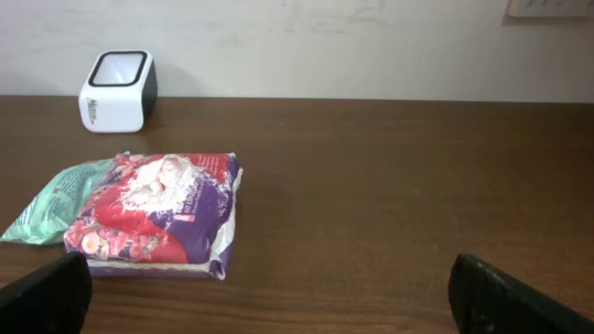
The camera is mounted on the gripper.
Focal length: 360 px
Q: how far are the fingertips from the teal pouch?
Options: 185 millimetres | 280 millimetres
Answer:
280 millimetres
